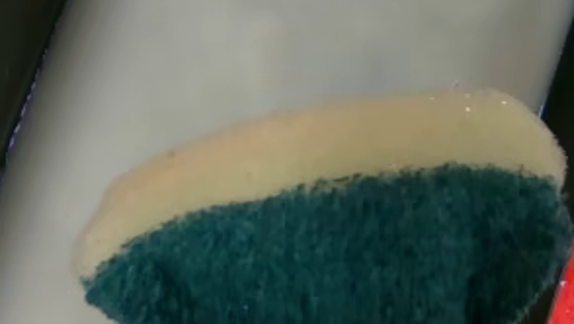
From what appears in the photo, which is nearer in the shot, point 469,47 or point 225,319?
point 225,319

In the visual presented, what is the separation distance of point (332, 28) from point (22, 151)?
11.0 cm

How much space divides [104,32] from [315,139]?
16.2 centimetres

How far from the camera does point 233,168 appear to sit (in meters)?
0.076

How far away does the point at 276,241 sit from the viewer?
0.073 metres

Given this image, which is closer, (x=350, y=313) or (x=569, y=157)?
(x=350, y=313)

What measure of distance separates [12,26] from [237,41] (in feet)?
0.227

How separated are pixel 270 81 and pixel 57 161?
0.074 m

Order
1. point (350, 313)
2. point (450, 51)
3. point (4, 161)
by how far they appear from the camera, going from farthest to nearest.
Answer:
point (450, 51)
point (4, 161)
point (350, 313)

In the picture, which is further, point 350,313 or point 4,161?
point 4,161

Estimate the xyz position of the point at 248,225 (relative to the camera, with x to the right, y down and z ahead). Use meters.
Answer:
(-0.004, 0.007, 0.073)

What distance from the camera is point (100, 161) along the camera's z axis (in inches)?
8.61

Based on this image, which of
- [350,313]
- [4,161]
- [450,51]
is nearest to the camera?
[350,313]

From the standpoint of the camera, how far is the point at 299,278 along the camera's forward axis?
73 millimetres

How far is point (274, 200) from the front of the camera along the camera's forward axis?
73 millimetres

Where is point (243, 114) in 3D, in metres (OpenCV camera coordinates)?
(-0.014, -0.016, 0.226)

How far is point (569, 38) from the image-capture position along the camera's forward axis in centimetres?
24.3

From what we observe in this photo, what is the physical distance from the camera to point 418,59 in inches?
9.28

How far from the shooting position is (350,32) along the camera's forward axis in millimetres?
232

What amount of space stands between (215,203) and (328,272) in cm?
1.5

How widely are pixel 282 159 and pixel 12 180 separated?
0.164 meters

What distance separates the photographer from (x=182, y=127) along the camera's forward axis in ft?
0.731

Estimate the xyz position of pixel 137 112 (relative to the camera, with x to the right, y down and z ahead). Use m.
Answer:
(-0.048, -0.016, 0.221)
